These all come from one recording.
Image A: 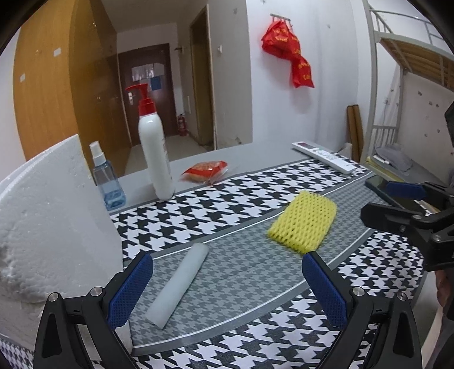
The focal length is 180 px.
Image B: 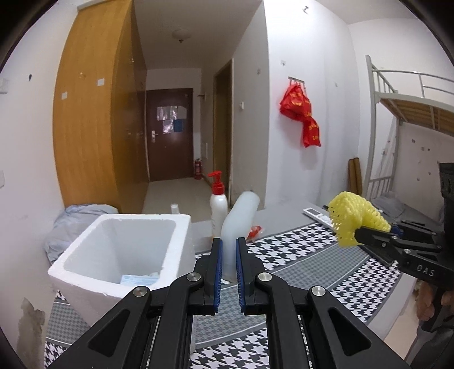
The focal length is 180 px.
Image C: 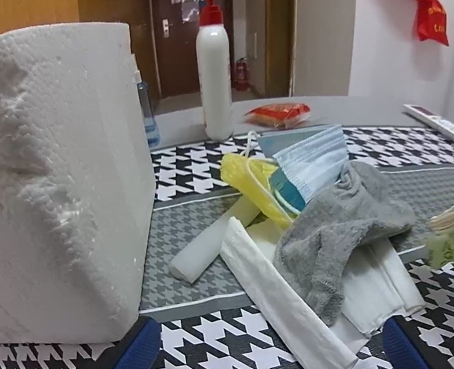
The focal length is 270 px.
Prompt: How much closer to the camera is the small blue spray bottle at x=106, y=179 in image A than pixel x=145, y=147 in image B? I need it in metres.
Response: 3.060 metres

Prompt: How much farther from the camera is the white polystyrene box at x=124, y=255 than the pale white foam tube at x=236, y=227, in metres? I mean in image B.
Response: 0.129 metres

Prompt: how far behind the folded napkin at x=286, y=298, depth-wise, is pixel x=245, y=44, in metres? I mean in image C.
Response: 3.280 metres

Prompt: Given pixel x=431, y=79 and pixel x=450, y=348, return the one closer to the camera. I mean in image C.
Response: pixel x=450, y=348

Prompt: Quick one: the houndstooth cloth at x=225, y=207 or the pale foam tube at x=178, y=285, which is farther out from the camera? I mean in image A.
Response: the houndstooth cloth

